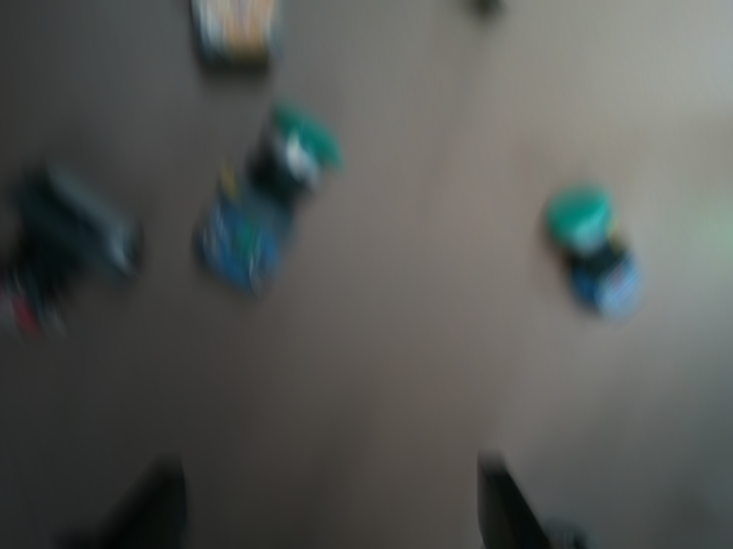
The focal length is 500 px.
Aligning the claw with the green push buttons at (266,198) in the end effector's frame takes 3.3 cm to the left and 9.4 cm up.
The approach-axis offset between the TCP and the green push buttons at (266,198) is 7.0 cm.
